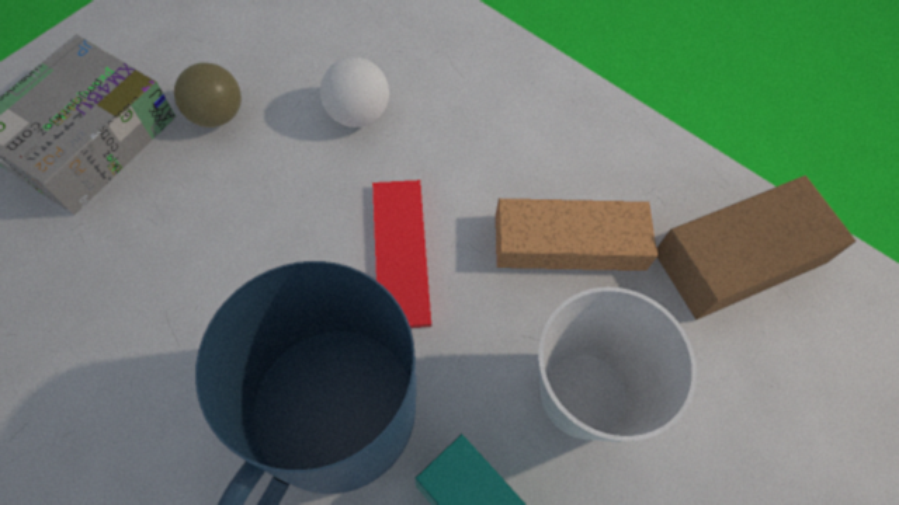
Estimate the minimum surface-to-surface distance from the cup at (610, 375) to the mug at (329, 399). 59 millimeters
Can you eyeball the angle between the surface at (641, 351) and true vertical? 10°
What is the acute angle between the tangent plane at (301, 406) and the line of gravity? 90°
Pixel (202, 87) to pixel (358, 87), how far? 100 millimeters
